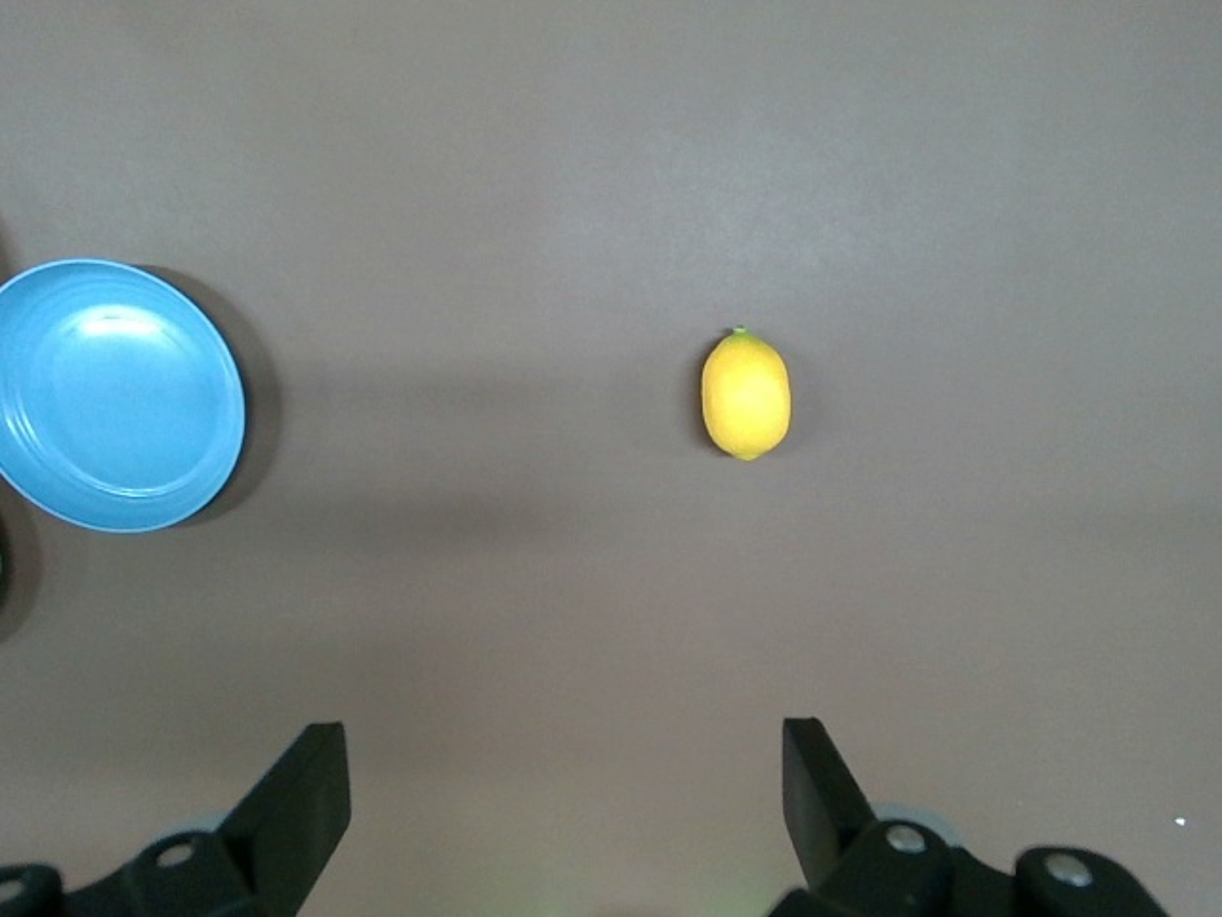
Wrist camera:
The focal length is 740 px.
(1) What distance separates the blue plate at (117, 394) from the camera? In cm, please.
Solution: around 53.9 cm
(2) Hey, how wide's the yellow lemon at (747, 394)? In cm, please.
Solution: around 6.2 cm
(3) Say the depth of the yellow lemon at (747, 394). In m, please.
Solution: around 0.499 m
